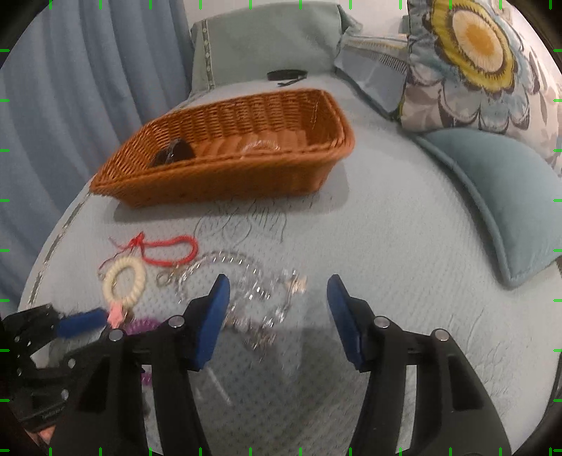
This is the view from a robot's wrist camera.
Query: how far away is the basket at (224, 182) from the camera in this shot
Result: 17.9cm
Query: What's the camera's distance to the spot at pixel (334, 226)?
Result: 17.8cm
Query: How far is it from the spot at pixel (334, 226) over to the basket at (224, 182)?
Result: 10.0cm
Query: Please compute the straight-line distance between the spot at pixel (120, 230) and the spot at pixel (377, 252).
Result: 27.2cm
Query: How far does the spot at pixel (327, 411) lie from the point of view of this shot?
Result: 8.7cm
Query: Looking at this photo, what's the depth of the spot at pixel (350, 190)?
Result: 20.8cm
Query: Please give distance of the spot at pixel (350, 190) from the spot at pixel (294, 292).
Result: 12.1cm
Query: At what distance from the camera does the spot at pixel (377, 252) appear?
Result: 15.8cm
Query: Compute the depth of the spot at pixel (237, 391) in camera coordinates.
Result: 10.0cm
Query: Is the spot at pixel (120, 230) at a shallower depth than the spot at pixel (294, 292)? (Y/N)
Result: N
